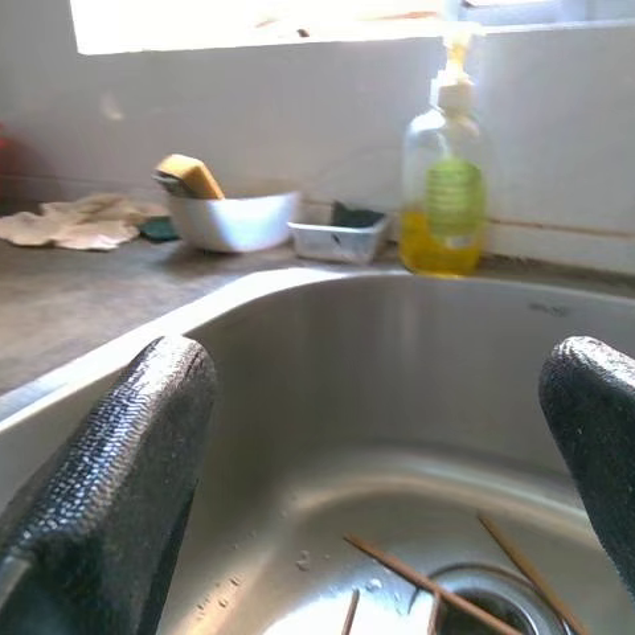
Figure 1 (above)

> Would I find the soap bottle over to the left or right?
Right.
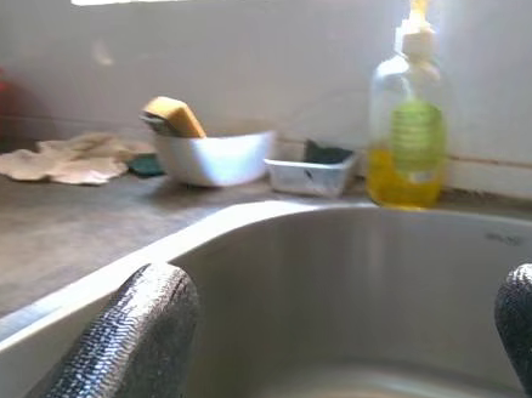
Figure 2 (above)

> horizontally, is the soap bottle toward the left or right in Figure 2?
Right.
